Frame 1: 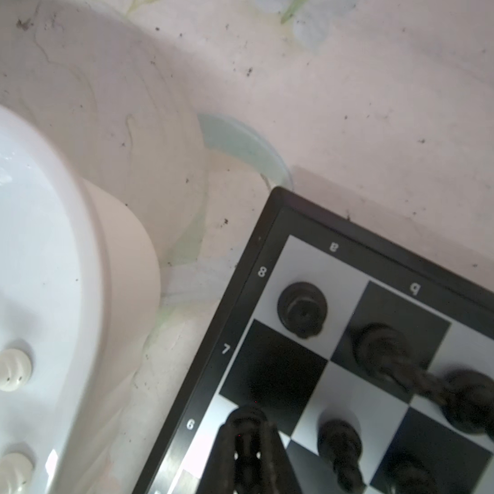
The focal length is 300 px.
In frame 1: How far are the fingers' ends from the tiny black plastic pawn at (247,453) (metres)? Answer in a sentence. The tiny black plastic pawn at (247,453) lies roughly 0.009 m from the fingertips.
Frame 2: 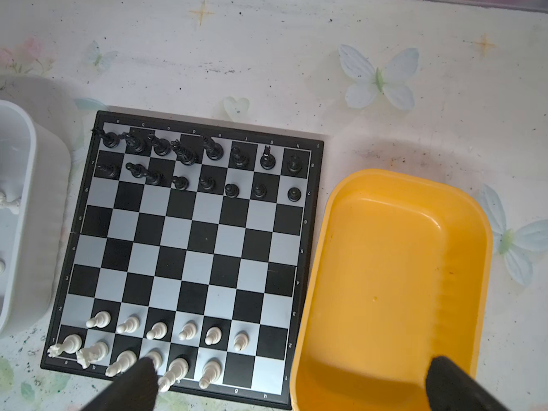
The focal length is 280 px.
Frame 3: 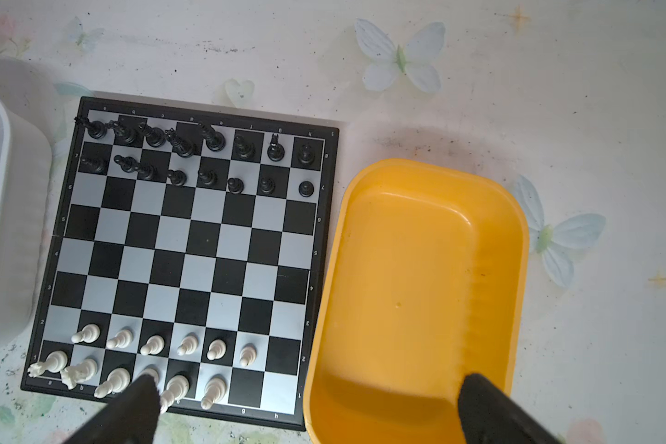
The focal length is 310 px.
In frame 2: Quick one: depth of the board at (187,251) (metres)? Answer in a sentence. The board at (187,251) is at a depth of 0.321 m.
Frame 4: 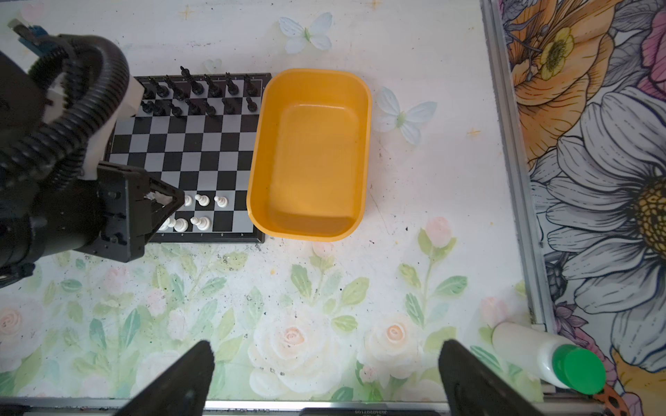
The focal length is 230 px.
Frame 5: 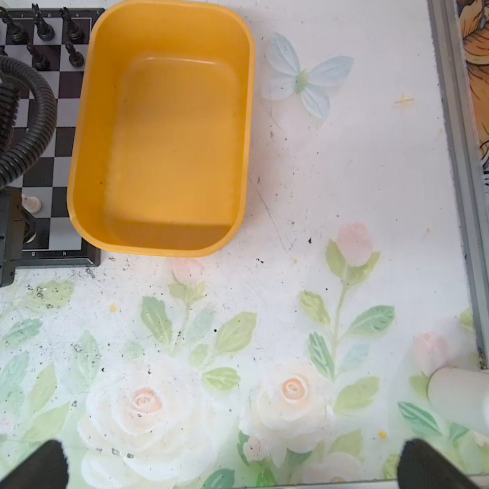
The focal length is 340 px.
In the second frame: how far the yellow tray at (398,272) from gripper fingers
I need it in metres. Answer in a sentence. The yellow tray at (398,272) sits 0.265 m from the gripper's fingertips.
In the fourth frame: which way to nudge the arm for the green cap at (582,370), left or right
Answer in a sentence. Compared with the jaws, the green cap at (582,370) is off to the right.
